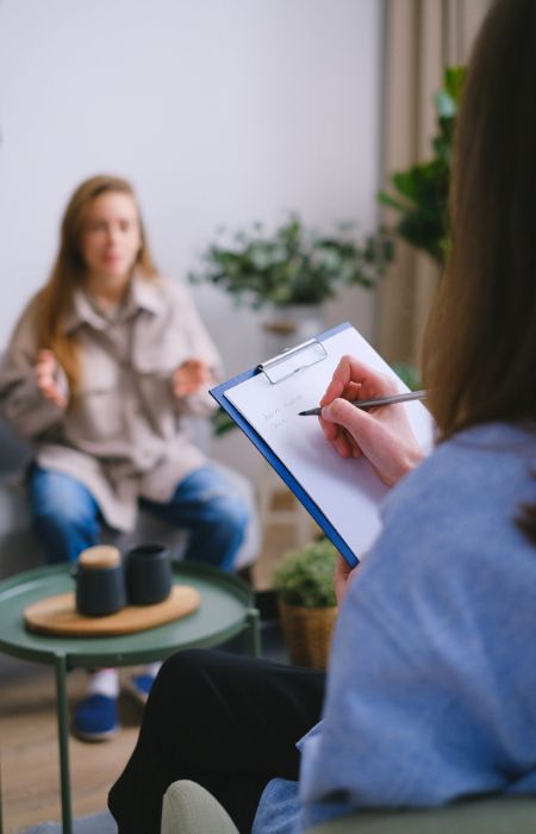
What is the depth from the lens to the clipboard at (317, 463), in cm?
86.9
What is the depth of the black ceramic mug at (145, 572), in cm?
152.1
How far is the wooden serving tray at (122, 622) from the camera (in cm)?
147.8
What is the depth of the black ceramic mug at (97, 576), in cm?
147.3
